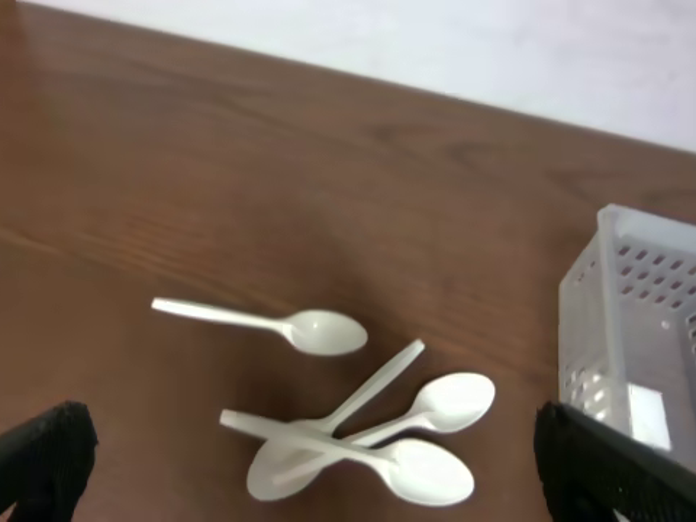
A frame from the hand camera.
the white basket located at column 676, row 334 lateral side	Right.
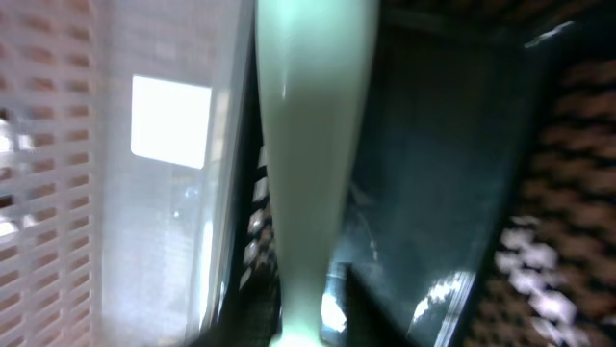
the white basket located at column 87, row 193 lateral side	Left.
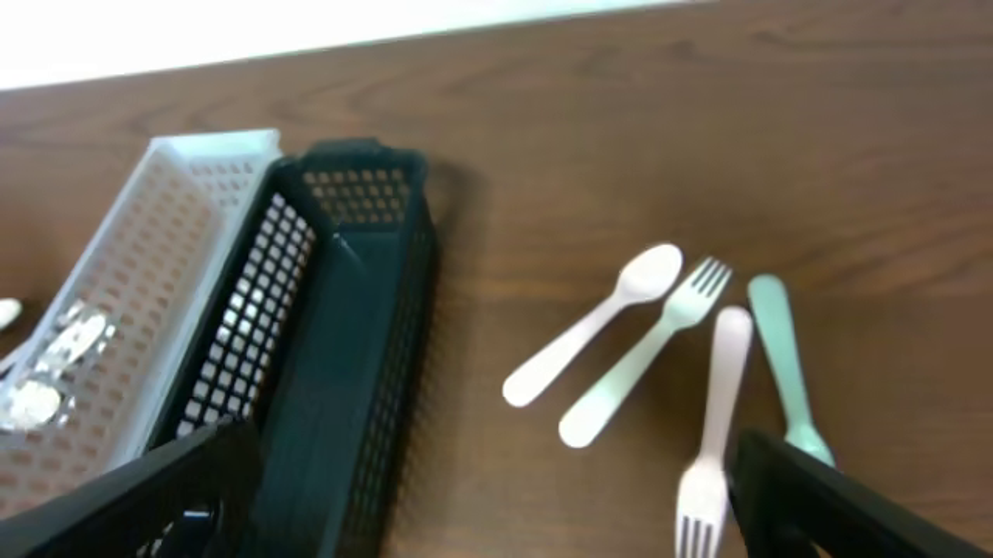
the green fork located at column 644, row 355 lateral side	Right.
